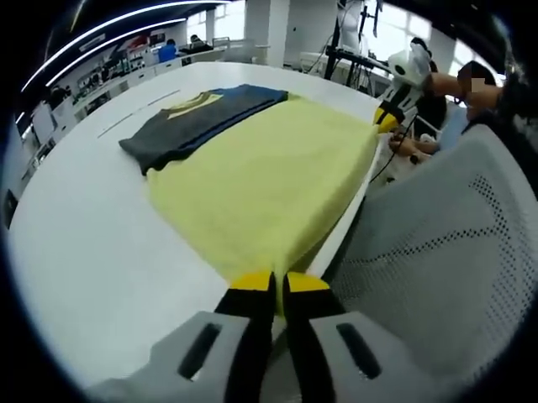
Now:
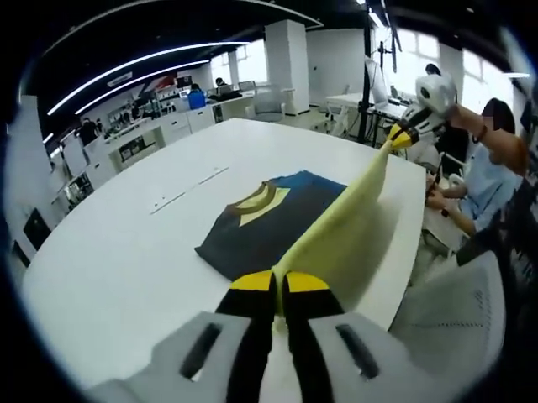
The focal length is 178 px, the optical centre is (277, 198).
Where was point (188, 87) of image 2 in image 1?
[161, 44]
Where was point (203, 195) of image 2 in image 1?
[147, 111]
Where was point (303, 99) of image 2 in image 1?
[278, 58]
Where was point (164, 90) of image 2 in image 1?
[136, 49]
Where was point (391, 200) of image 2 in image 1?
[346, 112]
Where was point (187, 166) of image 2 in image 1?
[141, 97]
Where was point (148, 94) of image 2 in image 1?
[119, 54]
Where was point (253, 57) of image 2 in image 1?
[232, 15]
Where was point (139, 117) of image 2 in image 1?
[109, 79]
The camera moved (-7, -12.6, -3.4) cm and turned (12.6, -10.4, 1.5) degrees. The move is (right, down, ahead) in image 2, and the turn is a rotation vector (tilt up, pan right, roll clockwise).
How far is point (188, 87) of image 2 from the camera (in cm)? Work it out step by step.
In image 1: (161, 44)
Lens distortion: too large to triangulate
Depth ≈ 383.2 cm
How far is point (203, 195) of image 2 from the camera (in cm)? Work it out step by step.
In image 1: (147, 111)
Lens distortion: too large to triangulate
Depth ≈ 46.0 cm
